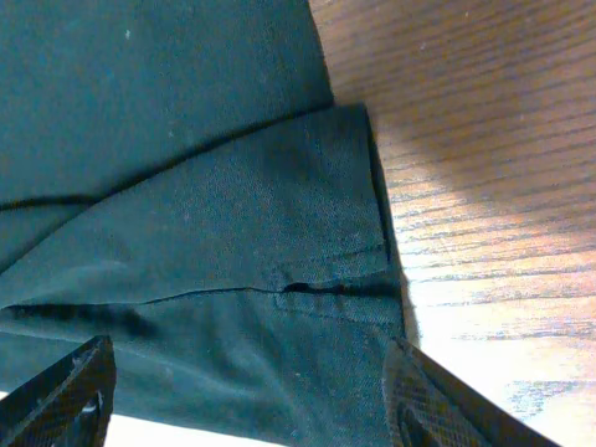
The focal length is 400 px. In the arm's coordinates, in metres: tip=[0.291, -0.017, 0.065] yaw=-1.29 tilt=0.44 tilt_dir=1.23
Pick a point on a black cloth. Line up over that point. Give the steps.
Black cloth: pixel (117, 190)
Where the gripper would land: (319, 274)
Error right in the image ~ -0.104 m
Error up in the image ~ 0.030 m
Image right, in the arm's axes = (cos(yaw), sin(yaw)) = (cos(-1.29), sin(-1.29)) = (0.277, -0.961)
Image up, in the arm's axes = (-sin(yaw), cos(yaw)) = (0.961, 0.277)
Move = error right * image right + error up * image up = -0.104 * (0.277, -0.961) + 0.030 * (0.961, 0.277) = (0.000, 0.108) m
New position = tip + move = (0.291, -0.017) + (0.000, 0.108) = (0.291, 0.091) m
Distance to move = sqrt(0.000**2 + 0.108**2) = 0.108 m
Lined up to begin with (within 0.02 m)? 0.108 >= 0.02, so no
